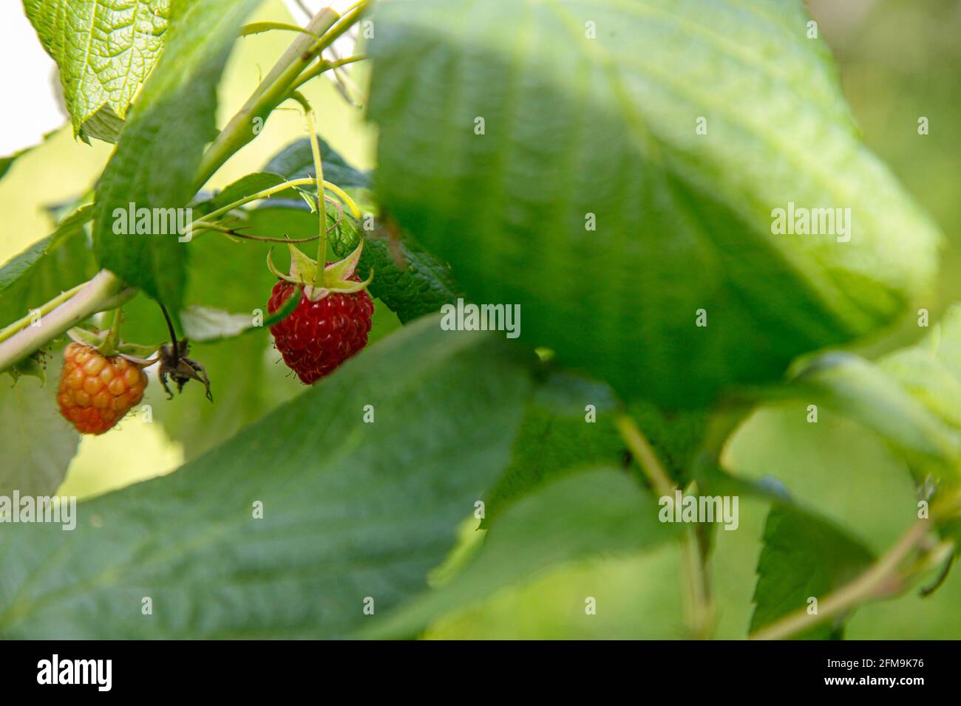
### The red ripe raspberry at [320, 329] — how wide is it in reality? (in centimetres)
2

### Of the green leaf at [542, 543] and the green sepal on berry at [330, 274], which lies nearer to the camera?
green leaf

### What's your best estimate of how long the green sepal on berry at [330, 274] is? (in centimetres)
2

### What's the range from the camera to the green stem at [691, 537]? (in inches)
9

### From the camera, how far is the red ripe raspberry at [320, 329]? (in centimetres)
27

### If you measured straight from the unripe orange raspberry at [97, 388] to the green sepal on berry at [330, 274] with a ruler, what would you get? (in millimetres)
47

